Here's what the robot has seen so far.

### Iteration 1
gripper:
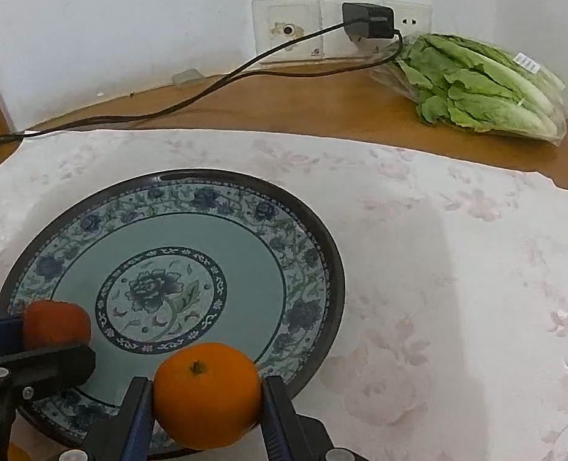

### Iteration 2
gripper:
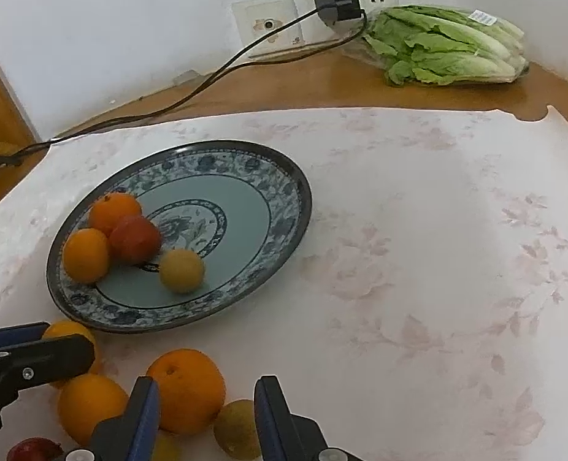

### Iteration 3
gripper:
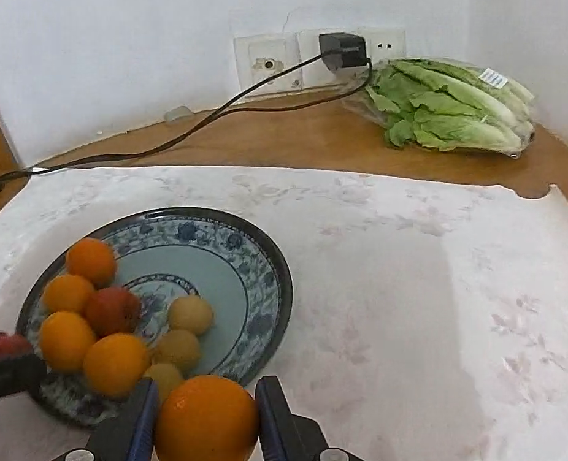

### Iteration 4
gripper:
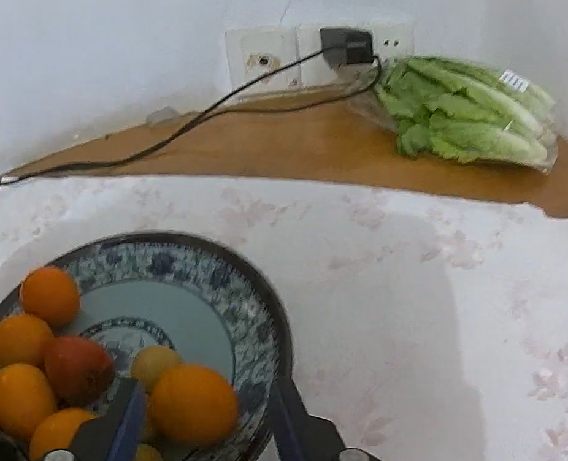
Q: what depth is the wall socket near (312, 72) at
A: 18.4 in
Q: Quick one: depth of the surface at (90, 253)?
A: 8.4 in
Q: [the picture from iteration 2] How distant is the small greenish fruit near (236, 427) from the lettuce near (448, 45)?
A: 16.9 in
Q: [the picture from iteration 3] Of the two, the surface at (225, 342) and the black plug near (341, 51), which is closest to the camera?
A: the surface at (225, 342)
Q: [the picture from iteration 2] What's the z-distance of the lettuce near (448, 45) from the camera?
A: 14.4 in
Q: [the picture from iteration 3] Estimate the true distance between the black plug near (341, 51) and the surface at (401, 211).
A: 10.0 in
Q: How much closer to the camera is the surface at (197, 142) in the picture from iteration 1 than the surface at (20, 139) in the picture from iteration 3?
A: 4.2 in
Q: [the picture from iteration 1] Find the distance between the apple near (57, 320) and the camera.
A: 5.2 in
